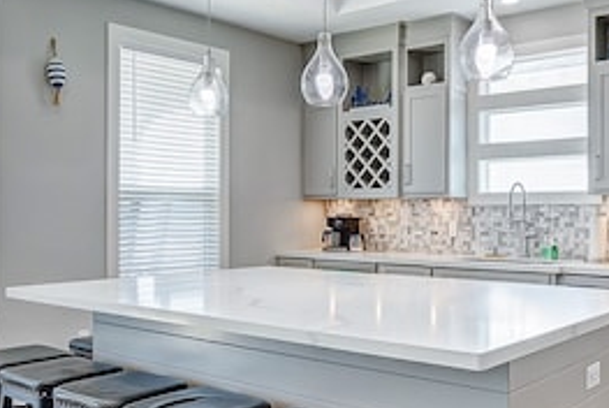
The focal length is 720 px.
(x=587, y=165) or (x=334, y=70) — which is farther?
(x=587, y=165)

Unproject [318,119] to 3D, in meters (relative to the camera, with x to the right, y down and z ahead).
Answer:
(0.14, -0.73, 6.22)

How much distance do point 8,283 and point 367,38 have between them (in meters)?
3.17

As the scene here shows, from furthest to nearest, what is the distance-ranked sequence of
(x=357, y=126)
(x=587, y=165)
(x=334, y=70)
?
(x=357, y=126)
(x=587, y=165)
(x=334, y=70)

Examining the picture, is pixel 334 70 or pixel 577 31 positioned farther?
pixel 577 31

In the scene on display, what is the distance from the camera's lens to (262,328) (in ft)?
6.99

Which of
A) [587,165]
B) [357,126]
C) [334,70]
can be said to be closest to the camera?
[334,70]

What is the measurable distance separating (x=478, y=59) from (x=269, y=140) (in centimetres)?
352

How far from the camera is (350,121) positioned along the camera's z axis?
6.00m

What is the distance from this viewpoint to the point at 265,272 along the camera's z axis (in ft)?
12.1

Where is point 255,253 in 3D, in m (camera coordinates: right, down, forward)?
(-0.38, 0.41, 5.94)

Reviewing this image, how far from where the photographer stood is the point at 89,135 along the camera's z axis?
4.83 m

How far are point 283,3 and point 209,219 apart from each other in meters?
1.72

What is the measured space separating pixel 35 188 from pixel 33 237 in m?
0.30

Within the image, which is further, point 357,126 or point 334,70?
point 357,126

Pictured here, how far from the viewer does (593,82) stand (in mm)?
4539

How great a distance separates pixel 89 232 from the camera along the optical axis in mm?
4834

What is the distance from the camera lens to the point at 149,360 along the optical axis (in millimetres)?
2958

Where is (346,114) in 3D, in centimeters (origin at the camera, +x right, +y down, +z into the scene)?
(36, -75, 602)

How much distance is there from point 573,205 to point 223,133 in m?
2.68

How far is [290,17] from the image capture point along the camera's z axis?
542 centimetres

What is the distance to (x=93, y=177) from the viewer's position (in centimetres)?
486

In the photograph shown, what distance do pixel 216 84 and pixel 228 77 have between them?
227 cm
